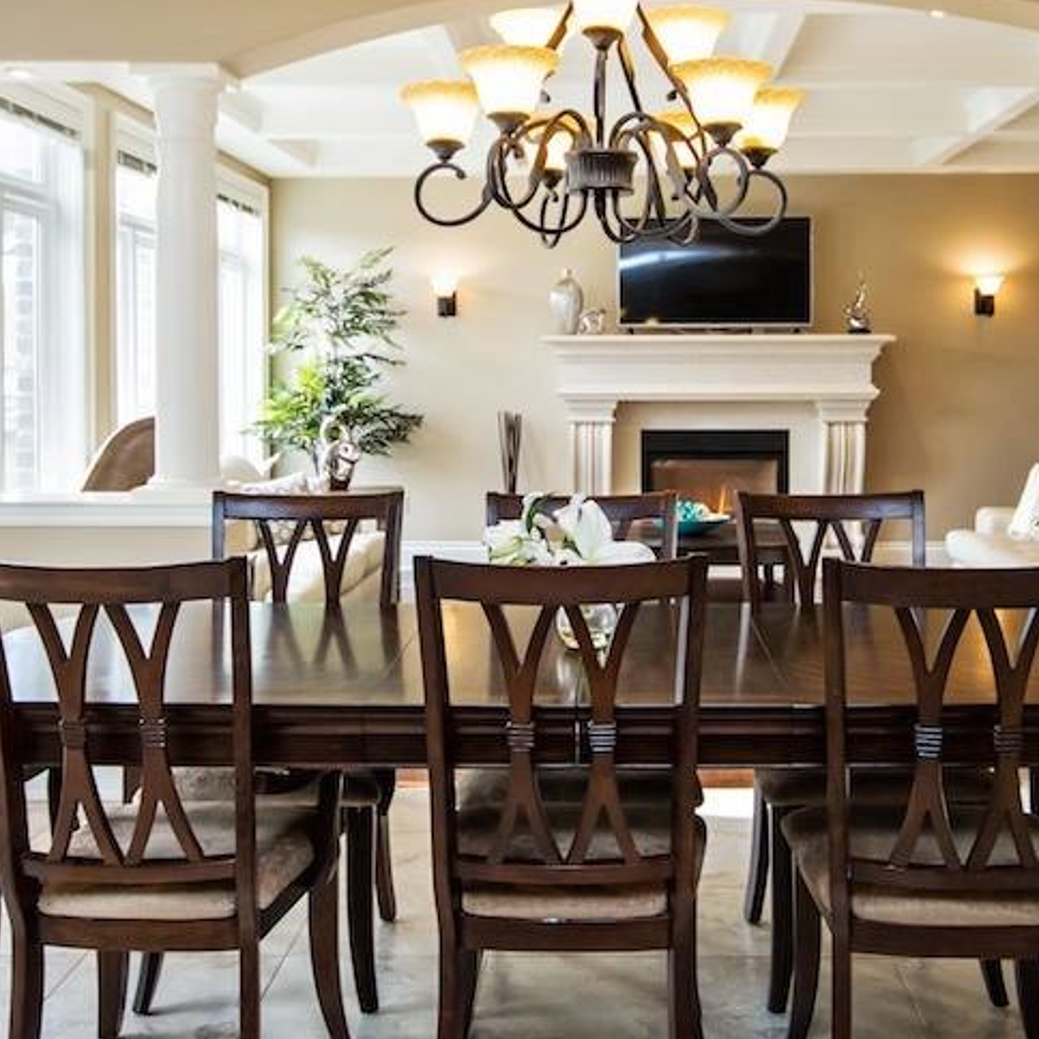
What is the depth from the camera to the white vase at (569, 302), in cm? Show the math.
Opposite edges: (567, 270), (566, 335)
Real size across the line of sight ≈ 39.0 cm
Apparent size = √((567 - 566)² + (335 - 270)²) = 65 px
Focal length ≈ 1380 px
Distance = focal length · real size / apparent size = 1380 · 39.0 / 65 = 828.0 cm
